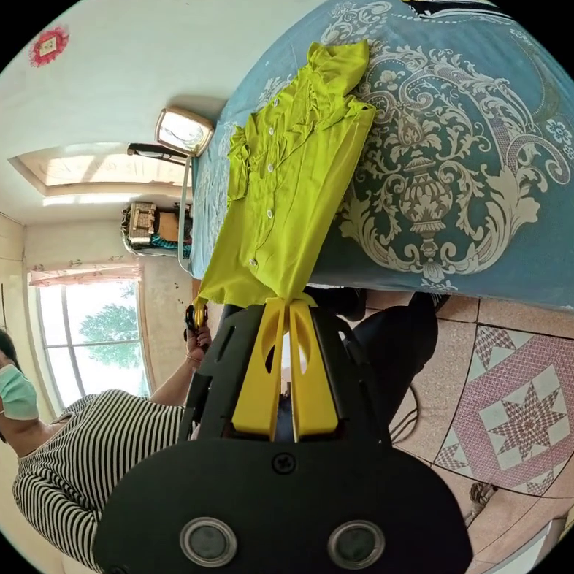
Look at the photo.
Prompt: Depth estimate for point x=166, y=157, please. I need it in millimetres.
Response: I'd say 1767 mm.

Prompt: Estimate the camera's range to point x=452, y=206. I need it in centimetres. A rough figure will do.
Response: Looks like 24 cm.

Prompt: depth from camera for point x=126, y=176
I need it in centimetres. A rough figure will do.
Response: The depth is 216 cm.

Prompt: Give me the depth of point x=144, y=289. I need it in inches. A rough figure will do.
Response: Somewhere near 150 in.

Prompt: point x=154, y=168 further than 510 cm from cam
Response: No

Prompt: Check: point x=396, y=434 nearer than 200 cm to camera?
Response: Yes

